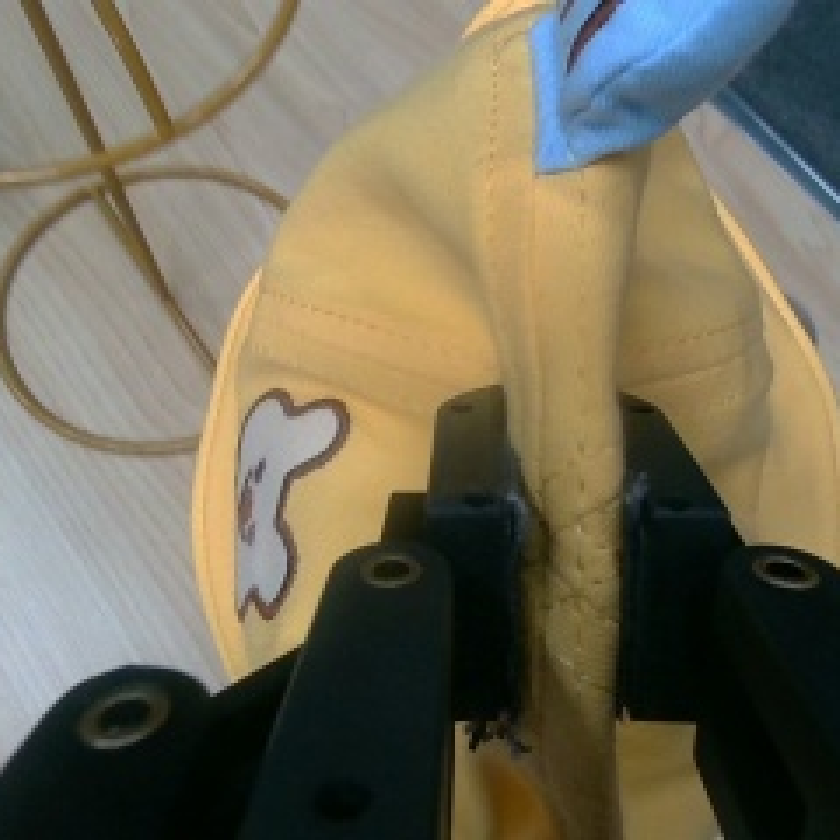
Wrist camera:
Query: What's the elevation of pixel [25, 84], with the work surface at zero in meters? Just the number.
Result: 0.000
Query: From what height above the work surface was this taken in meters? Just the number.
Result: 0.332
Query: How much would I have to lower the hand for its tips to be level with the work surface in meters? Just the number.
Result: 0.227
